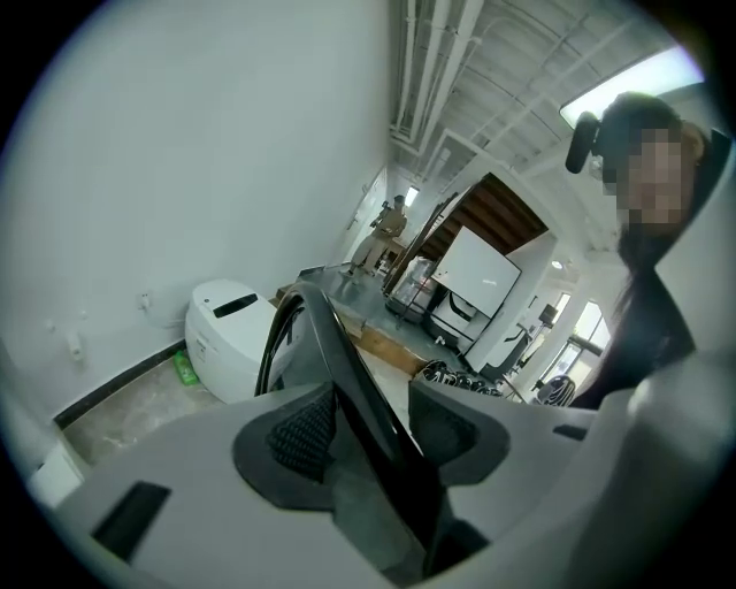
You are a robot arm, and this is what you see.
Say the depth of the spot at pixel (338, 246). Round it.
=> 122 inches
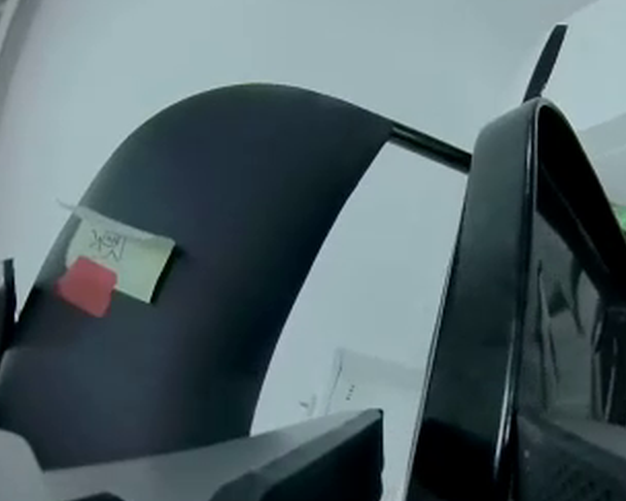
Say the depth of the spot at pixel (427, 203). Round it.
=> 38 inches
